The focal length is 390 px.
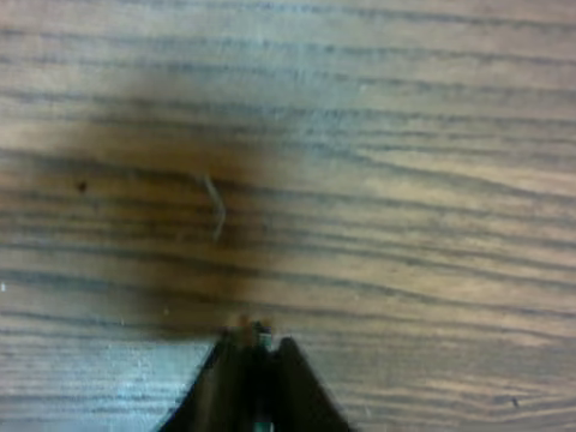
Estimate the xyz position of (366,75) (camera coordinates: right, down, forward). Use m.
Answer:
(0.020, -0.037, 0.103)

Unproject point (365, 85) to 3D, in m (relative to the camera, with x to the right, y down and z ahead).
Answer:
(0.020, -0.034, 0.103)

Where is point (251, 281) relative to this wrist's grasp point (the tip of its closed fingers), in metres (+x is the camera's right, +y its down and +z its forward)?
(-0.005, -0.016, 0.011)

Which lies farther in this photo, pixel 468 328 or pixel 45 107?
pixel 468 328

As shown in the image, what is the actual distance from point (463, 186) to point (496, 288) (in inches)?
1.33

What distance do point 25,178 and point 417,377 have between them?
0.12 meters

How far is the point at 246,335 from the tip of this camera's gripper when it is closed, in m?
0.01

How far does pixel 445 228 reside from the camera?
11.4 centimetres

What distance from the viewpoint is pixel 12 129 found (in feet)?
0.29

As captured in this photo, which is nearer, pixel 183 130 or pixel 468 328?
pixel 183 130

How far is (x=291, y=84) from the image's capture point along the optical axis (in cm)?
9.9

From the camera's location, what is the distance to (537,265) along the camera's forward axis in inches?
4.80

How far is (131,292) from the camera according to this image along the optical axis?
0.330 feet

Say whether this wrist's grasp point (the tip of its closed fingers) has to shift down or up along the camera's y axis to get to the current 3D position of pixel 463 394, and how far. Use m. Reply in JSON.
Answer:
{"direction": "down", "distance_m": 0.022}

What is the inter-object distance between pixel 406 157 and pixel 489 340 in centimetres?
6.4

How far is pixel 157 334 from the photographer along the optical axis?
0.340 feet

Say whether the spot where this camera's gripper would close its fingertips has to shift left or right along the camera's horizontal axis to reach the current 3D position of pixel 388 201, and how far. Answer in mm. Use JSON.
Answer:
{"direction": "right", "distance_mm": 33}

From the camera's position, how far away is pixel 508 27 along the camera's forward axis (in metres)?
0.11

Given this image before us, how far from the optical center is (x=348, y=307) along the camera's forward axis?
0.11m

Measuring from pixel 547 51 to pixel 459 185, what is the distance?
4.4 centimetres

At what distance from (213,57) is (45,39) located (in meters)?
0.04

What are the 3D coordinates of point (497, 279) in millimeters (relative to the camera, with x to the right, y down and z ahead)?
(63, 19, 120)

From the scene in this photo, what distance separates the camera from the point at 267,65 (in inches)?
3.84

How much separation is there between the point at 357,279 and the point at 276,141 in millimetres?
45
